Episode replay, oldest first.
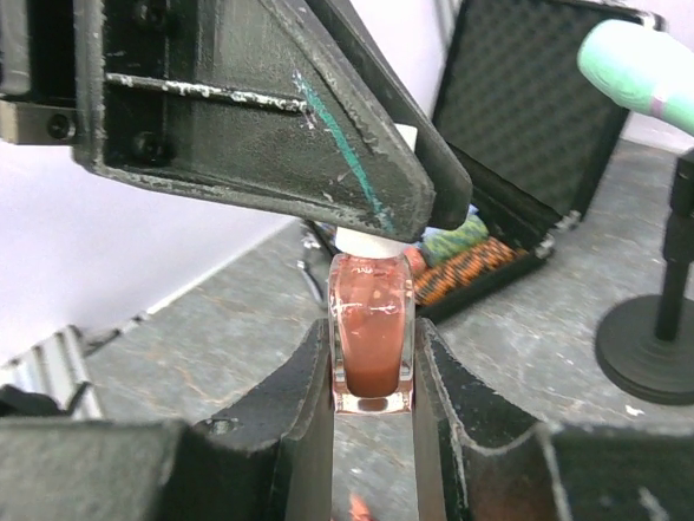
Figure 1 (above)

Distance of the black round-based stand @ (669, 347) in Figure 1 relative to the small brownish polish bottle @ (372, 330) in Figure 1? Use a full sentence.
In the real scene, the small brownish polish bottle @ (372, 330) in Figure 1 and the black round-based stand @ (669, 347) in Figure 1 are separated by 380 mm, point to point.
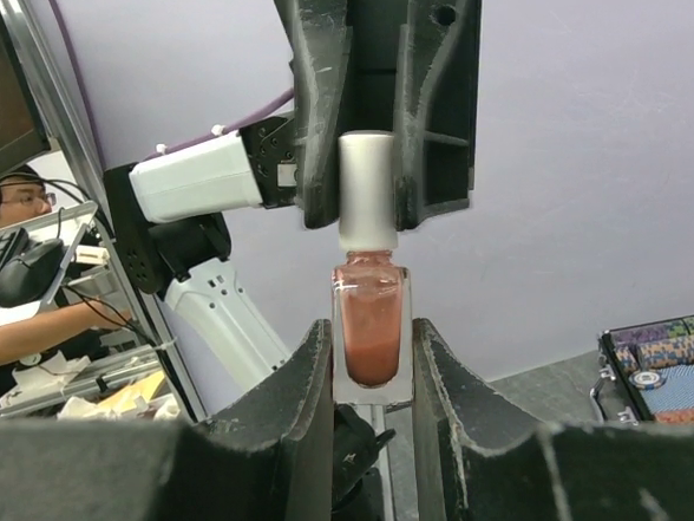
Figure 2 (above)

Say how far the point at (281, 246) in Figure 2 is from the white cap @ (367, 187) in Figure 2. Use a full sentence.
The distance from the point at (281, 246) in Figure 2 to the white cap @ (367, 187) in Figure 2 is 656 mm.
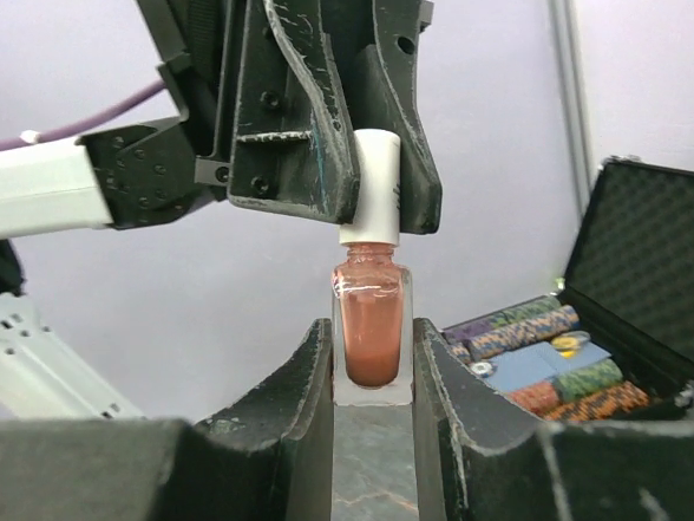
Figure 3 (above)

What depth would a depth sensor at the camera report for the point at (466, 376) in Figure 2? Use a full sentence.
Judging by eye, the point at (466, 376) in Figure 2 is 99 mm from the camera.
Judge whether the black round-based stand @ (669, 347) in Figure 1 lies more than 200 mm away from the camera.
Yes
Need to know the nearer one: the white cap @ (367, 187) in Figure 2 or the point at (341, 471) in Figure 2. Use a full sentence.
Measured from the camera, the closer of the white cap @ (367, 187) in Figure 2 and the point at (341, 471) in Figure 2 is the white cap @ (367, 187) in Figure 2.
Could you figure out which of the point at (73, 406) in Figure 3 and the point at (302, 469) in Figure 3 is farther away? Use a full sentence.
Comparing how far the point at (73, 406) in Figure 3 and the point at (302, 469) in Figure 3 are from the camera, the farther is the point at (73, 406) in Figure 3.
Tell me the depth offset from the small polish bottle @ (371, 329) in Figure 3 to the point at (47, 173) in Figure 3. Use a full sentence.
Compared with the small polish bottle @ (371, 329) in Figure 3, the point at (47, 173) in Figure 3 is farther from the lens by 192 mm.
